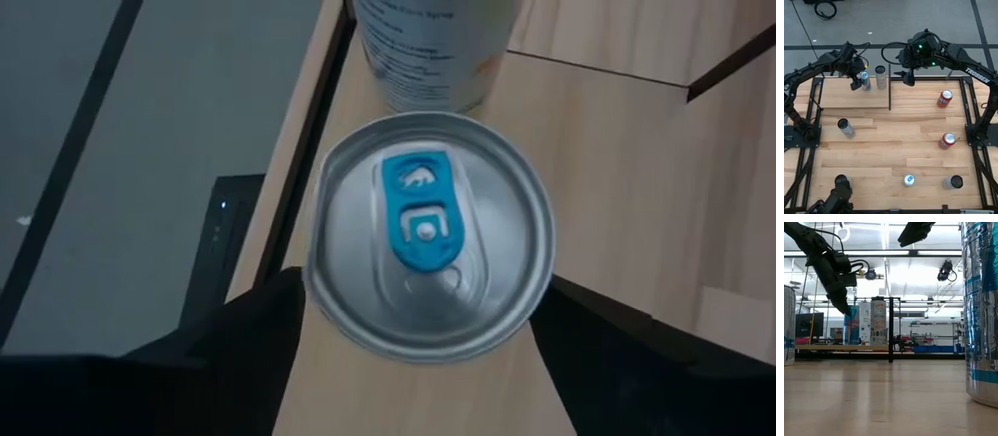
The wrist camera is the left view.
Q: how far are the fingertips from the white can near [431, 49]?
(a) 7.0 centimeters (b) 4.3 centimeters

(a)

